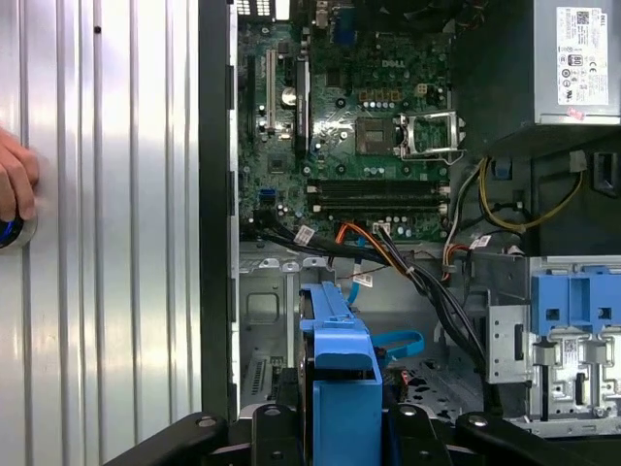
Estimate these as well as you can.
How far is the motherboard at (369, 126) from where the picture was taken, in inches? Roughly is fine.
17 inches
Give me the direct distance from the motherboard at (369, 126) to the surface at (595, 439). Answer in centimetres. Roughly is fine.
35 centimetres
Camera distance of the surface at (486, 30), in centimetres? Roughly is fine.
37 centimetres
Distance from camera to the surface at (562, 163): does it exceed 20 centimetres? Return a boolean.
true
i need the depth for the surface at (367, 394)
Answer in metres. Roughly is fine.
0.12 metres
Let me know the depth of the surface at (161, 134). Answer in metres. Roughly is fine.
0.44 metres
